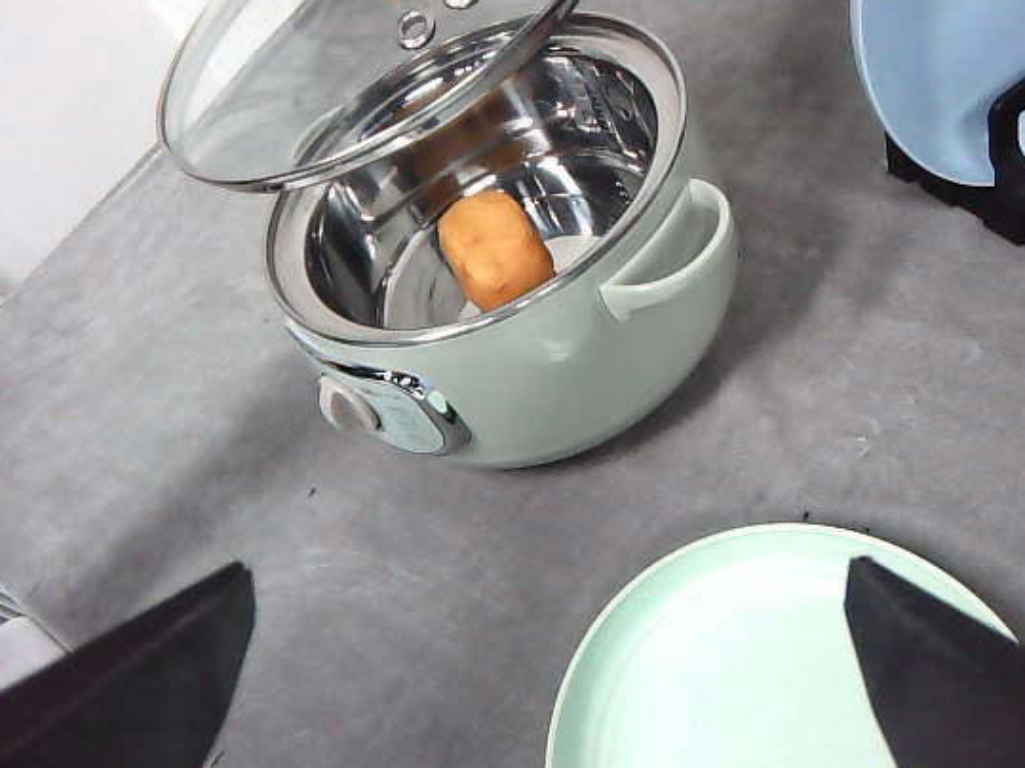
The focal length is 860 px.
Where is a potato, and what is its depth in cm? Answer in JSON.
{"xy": [499, 248], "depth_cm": 46.0}
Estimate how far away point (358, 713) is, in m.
0.44
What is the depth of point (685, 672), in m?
0.38
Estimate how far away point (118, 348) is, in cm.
70.3
